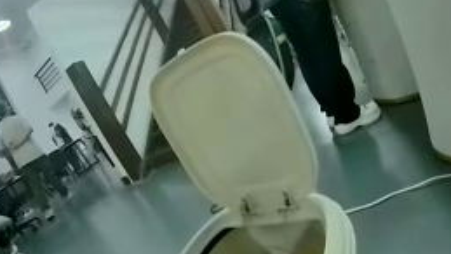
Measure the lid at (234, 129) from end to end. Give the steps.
Actual span ~ 25.0 cm
Endpoints: (193, 47), (274, 209)
Span in the image = sqrt((274 - 193)**2 + (209 - 47)**2) = 181 px
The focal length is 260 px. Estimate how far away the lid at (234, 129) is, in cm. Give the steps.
Distance = focal length * actual span / span in the image = 260 * 25.0 / 181 = 35.9 cm
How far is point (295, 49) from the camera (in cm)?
130.1
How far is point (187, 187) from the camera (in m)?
2.029
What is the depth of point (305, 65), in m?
1.314
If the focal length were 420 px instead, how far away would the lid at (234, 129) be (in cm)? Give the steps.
Distance = focal length * actual span / span in the image = 420 * 25.0 / 181 = 58.0 cm
